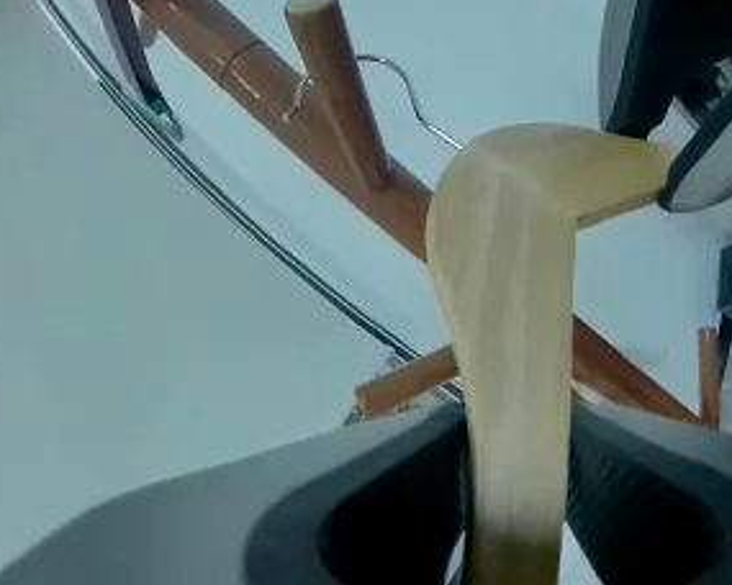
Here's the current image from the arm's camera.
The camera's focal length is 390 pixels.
Q: distance camera the spot at pixel <640, 201>
A: 11.2 centimeters
Q: From where this photo was taken, how far away is the spot at pixel <368, 404>?
A: 18.3 centimeters
Q: Find the distance between the spot at pixel <496, 175> and the camera.
A: 12.0 centimeters
Q: Which one is deeper in the image, the coat stand seen at <227, 62> or the spot at pixel <263, 16>?
A: The spot at pixel <263, 16>
Q: From the camera, how far is the spot at pixel <407, 111>?
A: 82.1 centimeters
